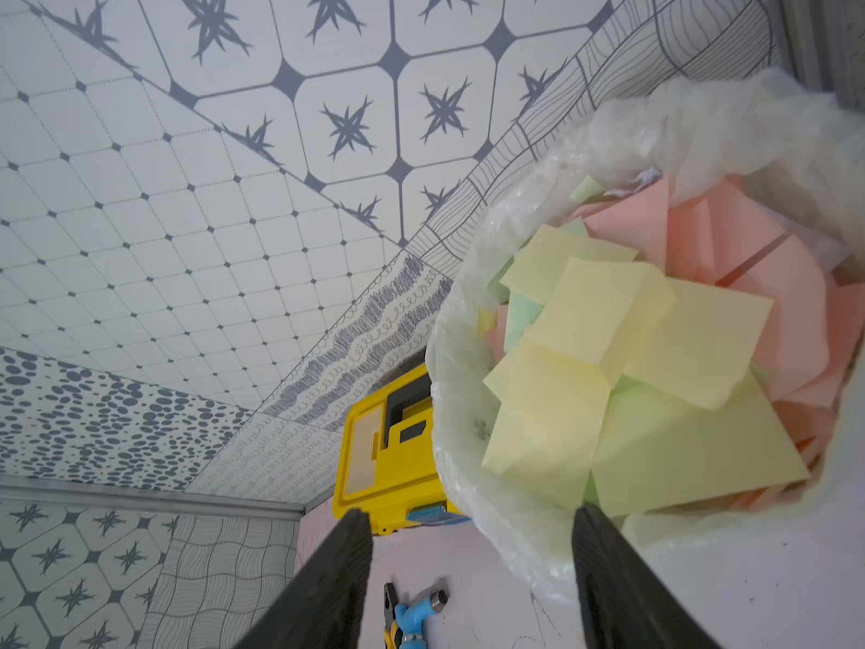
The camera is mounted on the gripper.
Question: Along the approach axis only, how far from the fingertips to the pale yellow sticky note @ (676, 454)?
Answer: 5.2 cm

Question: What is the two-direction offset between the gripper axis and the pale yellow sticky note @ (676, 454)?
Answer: right 8.7 cm, down 2.8 cm

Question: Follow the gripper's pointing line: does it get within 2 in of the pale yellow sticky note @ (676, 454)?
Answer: nope

